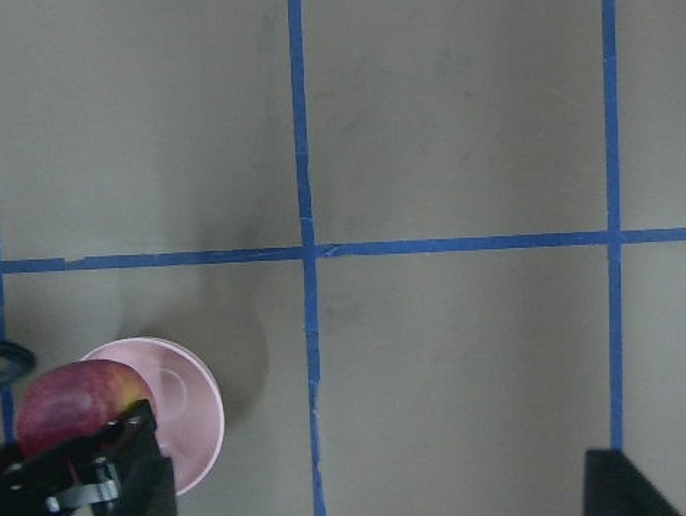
How far from the camera would you say point <96, 41> is (cm)? Leave out the unit.
Answer: 49.5
If I'm looking through this camera, how far away is point <607, 396> (cm)? Leave out the unit.
Answer: 54.0
ok so point <213, 451> and point <99, 486>, which one is further away from the camera in this shot
Answer: point <213, 451>
Does point <492, 429> sit beyond the 120 cm mark from the camera?
Answer: no
What depth does the camera see point <116, 26> at (cm)? Leave out the unit.
Answer: 49.4
How far into the scene is point <99, 164>, counting from the camera (cm)? Leave out the unit.
Answer: 50.7
